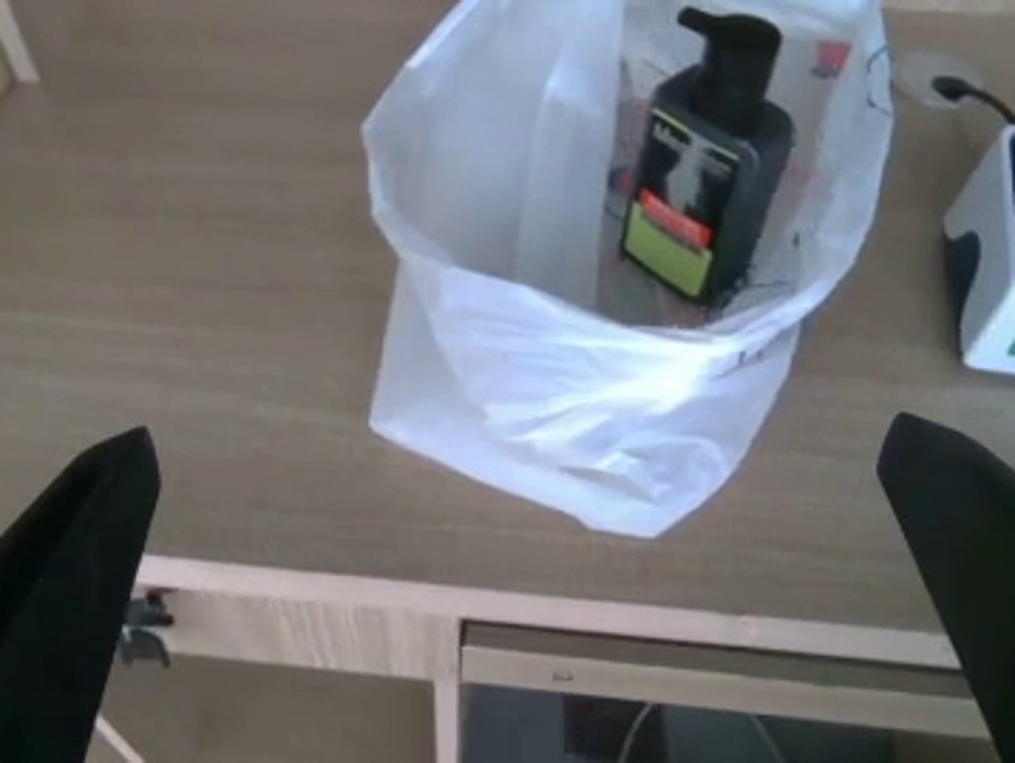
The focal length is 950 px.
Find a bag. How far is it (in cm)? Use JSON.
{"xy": [613, 279], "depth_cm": 47.8}
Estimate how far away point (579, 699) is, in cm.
107.1
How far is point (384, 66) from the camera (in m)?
0.58
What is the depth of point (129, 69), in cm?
58.5
